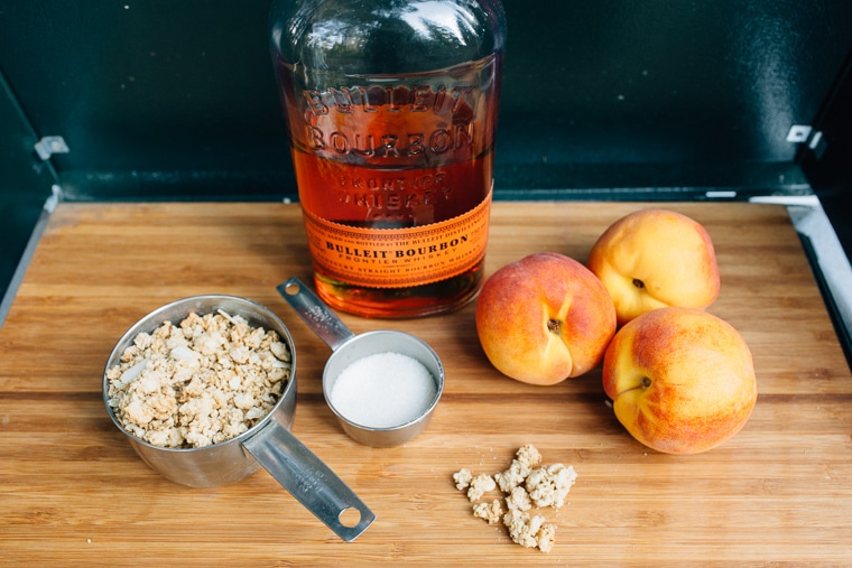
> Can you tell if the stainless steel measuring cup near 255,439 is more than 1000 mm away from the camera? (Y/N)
N
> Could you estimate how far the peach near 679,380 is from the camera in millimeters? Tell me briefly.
Somewhere near 498 mm.
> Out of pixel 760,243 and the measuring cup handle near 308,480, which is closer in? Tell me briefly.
That would be the measuring cup handle near 308,480.
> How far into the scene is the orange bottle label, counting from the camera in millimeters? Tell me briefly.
Approximately 557 mm.
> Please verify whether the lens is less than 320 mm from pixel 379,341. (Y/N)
N
